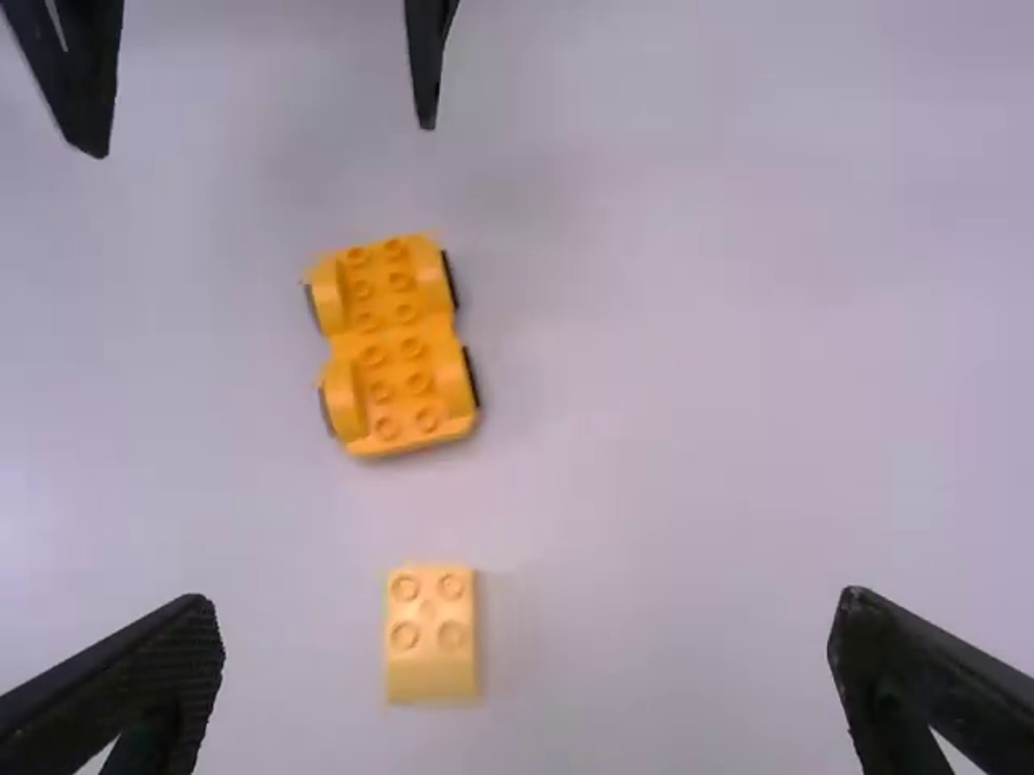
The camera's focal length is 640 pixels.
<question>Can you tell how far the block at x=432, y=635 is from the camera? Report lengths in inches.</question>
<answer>8.7 in</answer>
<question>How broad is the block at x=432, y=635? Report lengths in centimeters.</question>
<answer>3.3 cm</answer>
